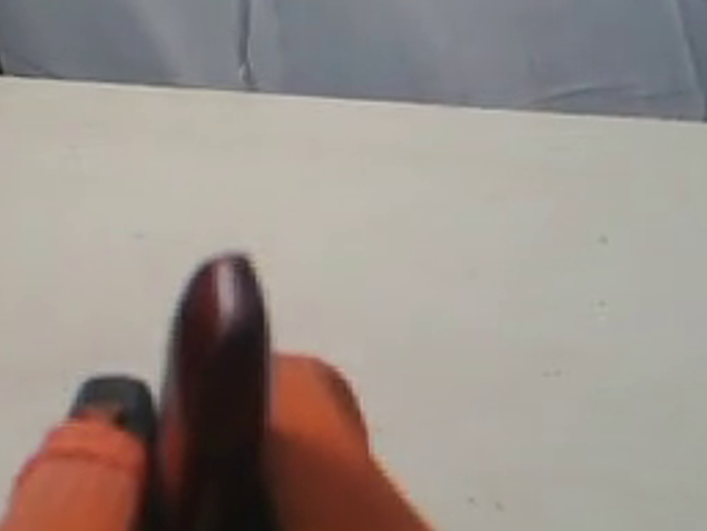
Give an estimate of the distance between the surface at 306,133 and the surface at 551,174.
11.5 cm.
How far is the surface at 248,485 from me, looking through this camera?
9.5 cm.
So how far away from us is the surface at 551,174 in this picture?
53.1 cm.
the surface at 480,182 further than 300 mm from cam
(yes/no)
Yes.
